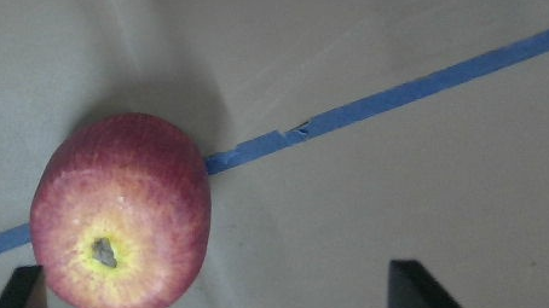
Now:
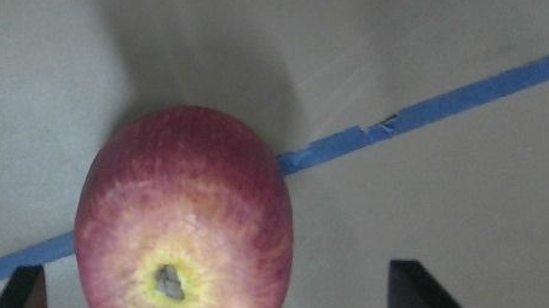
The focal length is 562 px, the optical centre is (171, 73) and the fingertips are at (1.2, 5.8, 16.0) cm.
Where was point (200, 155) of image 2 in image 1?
[130, 149]
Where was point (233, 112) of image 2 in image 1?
[171, 119]
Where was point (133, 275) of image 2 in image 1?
[75, 247]
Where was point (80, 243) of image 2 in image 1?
[33, 221]
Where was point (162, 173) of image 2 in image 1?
[98, 163]
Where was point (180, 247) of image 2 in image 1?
[111, 223]
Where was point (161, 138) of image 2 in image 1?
[102, 136]
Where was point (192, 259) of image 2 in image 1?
[122, 232]
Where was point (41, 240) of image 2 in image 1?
[10, 228]
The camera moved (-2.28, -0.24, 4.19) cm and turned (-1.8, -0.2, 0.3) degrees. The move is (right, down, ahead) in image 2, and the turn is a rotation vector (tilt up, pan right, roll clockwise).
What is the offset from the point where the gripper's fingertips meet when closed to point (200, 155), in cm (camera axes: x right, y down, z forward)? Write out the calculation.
Match in image 1: (130, 149)
Lens distortion: small
Without the rotation = (130, 149) rotated by (1.8, 0.2, -0.3) degrees = (132, 131)
Disparity in x = 132 - 200 = -68 px
Pixels from centre = 132 - 171 = -39 px
Depth = (focal length * move right - pixels from centre * move ahead) / disparity = (562 * (-2.28) - (-39) * 4.19) / (-68) = (-1281.36 - (-163.41)) / (-68) = -1117.95 / (-68) = 16.4 cm
Right of the camera = (x - centre x) * depth / focal length = (200 - 171) * 16.4 / 562 = 0.8 cm
Down from the camera = (y - centre y) * depth / focal length = (155 - 73) * 16.4 / 562 = 2.4 cm
Offset = (right, down, depth) - fingertips = (0.8, 2.4, 16.4) - (1.2, 5.8, 16.0) = (-0.4, -3.4, 0.4) cm
Is that point where the fingertips would close? no
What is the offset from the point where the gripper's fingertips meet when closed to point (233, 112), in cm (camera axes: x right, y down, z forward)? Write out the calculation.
Match in image 1: (171, 119)
Lens distortion: small
Without the rotation = (171, 119) rotated by (1.8, 0.2, -0.3) degrees = (173, 101)
Disparity in x = 173 - 233 = -60 px
Pixels from centre = 173 - 171 = 2 px
Depth = (focal length * move right - pixels from centre * move ahead) / disparity = (562 * (-2.28) - 2 * 4.19) / (-60) = (-1281.36 - 8.38) / (-60) = -1289.74 / (-60) = 21.5 cm
Right of the camera = (x - centre x) * depth / focal length = (233 - 171) * 21.5 / 562 = 2.4 cm
Down from the camera = (y - centre y) * depth / focal length = (112 - 73) * 21.5 / 562 = 1.5 cm
Offset = (right, down, depth) - fingertips = (2.4, 1.5, 21.5) - (1.2, 5.8, 16.0) = (1.2, -4.3, 5.5) cm
Is that point where the fingertips would close? no
